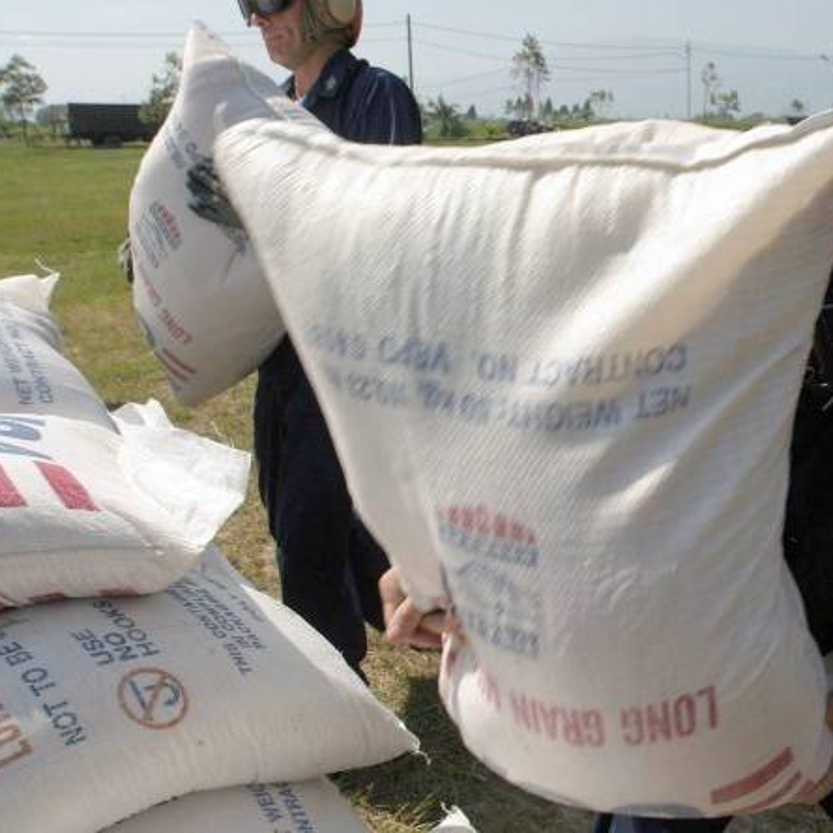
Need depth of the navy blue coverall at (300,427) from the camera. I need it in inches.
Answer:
85.4
